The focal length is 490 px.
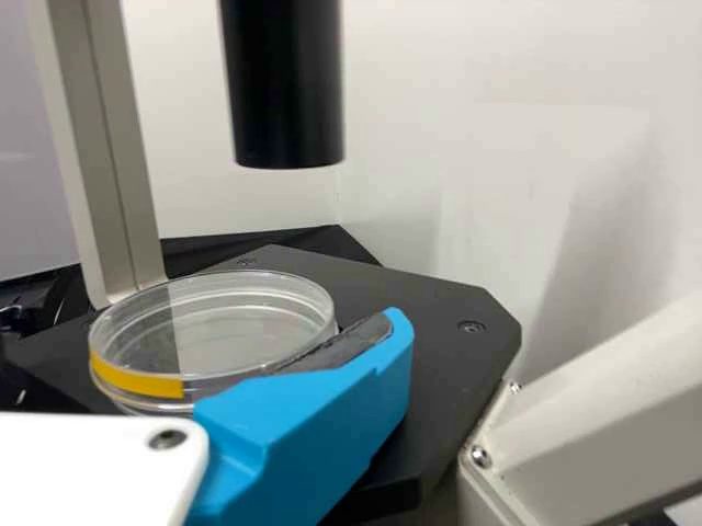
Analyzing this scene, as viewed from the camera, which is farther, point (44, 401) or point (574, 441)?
point (44, 401)

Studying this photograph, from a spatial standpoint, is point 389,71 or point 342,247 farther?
point 342,247

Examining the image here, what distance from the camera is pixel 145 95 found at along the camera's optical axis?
997mm

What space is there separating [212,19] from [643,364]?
1.052 metres

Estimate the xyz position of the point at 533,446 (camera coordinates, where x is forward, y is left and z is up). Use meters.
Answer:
(0.155, -0.057, -0.058)

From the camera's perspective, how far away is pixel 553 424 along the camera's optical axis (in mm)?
152

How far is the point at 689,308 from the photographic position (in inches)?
5.33

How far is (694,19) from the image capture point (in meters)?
0.280

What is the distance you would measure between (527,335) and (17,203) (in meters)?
0.442

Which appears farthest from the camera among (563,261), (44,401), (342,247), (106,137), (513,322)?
(342,247)

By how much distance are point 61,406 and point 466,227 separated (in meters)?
0.462

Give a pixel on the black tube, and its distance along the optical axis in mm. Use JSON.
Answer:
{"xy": [286, 89], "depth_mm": 184}

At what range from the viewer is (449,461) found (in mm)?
162

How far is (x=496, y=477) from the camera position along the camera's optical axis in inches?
6.36

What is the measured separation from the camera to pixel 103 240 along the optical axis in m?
0.299

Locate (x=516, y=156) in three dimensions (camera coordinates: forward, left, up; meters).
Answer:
(0.463, -0.154, 0.099)

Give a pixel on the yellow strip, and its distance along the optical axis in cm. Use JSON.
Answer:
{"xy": [137, 379], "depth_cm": 16.3}

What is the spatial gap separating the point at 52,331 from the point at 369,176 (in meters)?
0.729

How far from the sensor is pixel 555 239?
417 millimetres
